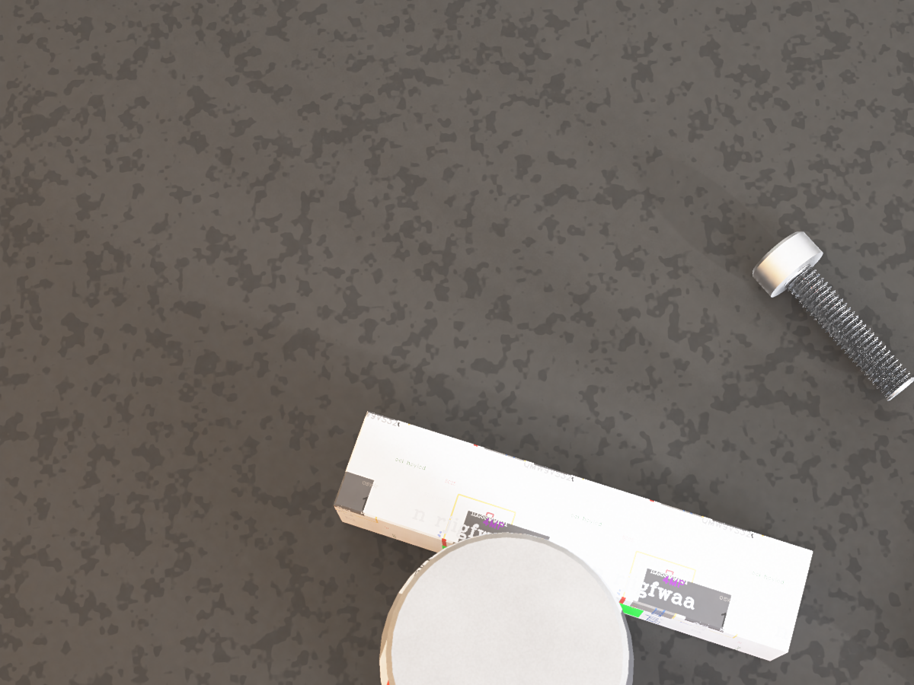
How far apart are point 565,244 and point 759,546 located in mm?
171

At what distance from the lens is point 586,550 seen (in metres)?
0.560

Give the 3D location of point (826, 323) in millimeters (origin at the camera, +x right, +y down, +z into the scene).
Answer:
(166, -8, 612)

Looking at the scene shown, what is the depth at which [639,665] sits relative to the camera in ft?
1.909

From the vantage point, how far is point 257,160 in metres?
0.662

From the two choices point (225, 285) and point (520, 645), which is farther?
point (225, 285)

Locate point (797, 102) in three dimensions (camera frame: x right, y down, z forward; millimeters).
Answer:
(166, -117, 665)

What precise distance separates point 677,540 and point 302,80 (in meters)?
0.293

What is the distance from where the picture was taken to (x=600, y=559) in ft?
1.834

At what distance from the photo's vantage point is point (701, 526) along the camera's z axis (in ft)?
1.845

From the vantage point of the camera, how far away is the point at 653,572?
55.7 centimetres

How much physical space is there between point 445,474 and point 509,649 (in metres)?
0.140

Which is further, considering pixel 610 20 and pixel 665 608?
pixel 610 20

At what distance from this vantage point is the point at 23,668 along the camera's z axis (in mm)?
587

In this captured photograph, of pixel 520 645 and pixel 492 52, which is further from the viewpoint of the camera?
pixel 492 52

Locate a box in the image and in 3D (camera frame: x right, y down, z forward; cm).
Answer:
(587, 519), at (5.4, 7.3, 56.4)

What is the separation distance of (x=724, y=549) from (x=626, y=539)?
40 mm

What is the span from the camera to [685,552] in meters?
0.559
